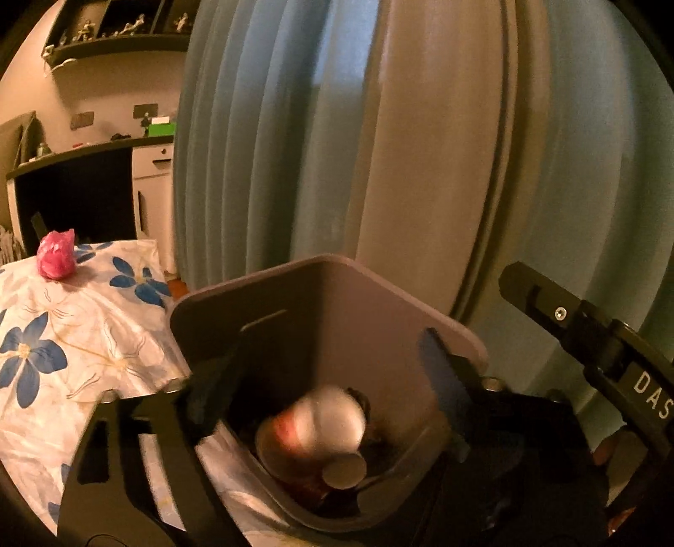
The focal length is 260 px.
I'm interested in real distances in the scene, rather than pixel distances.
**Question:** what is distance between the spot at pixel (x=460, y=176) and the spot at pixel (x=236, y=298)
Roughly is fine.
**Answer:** roughly 27 centimetres

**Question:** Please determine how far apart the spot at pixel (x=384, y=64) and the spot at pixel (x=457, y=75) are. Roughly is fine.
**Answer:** roughly 13 centimetres

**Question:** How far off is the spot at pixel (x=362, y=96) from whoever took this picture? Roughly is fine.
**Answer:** roughly 35 centimetres

